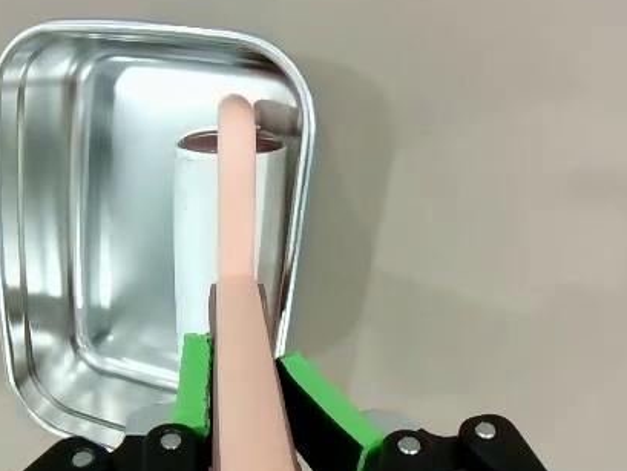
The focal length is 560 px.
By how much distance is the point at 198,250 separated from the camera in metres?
0.199

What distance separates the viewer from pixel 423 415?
26.7cm

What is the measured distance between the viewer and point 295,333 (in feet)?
0.865

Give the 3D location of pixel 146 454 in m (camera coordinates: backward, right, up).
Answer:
(-0.094, -0.030, -0.041)

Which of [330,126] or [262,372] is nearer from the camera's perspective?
[262,372]

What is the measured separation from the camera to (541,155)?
22.3 centimetres

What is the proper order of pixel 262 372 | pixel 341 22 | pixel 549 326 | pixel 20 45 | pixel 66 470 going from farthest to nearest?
pixel 549 326 > pixel 341 22 > pixel 20 45 > pixel 262 372 > pixel 66 470

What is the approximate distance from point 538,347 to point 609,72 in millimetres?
129

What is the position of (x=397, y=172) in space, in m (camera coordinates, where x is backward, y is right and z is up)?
(-0.235, 0.036, 0.027)

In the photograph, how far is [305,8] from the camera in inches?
8.66

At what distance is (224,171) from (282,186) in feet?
0.105

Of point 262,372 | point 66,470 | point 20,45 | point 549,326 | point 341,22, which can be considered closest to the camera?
point 66,470

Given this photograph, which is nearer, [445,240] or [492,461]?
[492,461]

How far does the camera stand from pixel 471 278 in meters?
0.243

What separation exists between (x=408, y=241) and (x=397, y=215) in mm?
13

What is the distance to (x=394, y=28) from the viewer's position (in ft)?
0.713

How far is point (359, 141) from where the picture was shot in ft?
0.765

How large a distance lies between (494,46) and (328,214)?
0.333 feet

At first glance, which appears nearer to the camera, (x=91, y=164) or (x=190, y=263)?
(x=190, y=263)

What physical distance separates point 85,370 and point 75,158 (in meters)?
0.109

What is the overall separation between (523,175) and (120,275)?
197 mm

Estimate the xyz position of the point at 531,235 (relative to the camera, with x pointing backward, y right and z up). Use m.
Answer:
(-0.234, 0.096, 0.000)

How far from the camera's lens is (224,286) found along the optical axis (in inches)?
6.38
